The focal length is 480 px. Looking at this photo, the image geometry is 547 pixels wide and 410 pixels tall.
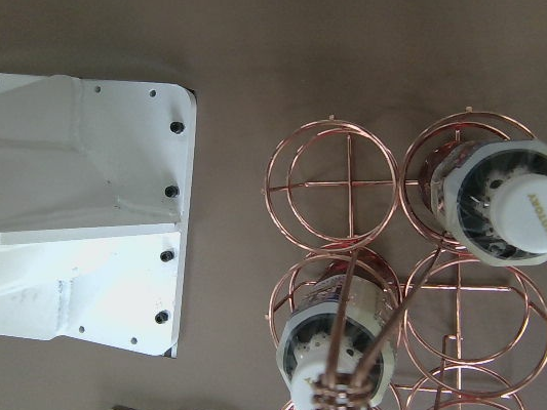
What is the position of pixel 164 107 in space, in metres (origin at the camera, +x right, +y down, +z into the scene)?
(-0.101, -0.091, 0.448)

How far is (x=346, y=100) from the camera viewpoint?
16.17 inches

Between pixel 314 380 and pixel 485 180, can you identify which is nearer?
pixel 485 180

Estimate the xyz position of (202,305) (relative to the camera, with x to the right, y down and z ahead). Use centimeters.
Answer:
(-6.8, 9.7, 46.3)

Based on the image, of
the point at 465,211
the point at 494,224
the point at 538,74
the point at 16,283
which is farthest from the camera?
the point at 16,283

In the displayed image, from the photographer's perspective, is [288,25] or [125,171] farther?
[125,171]

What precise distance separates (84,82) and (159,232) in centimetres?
17.3

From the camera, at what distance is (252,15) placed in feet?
1.408

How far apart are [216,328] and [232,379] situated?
0.168 feet

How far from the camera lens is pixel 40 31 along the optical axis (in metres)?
0.494

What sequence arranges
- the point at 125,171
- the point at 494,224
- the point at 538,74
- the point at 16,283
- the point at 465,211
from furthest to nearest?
the point at 125,171, the point at 16,283, the point at 538,74, the point at 465,211, the point at 494,224

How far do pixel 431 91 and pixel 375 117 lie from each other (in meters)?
0.050

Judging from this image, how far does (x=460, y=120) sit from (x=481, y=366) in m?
0.206

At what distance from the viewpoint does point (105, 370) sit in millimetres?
500

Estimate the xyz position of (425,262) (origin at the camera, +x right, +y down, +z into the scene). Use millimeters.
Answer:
(129, 49, 401)

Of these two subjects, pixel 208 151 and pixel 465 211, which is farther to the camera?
pixel 208 151

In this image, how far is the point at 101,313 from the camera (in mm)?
484

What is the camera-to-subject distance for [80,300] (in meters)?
0.490

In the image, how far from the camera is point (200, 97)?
0.449 metres

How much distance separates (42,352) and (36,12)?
13.98 inches

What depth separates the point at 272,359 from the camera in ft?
1.466

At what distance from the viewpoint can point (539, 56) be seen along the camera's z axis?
365mm

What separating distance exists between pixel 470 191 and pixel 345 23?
234 millimetres
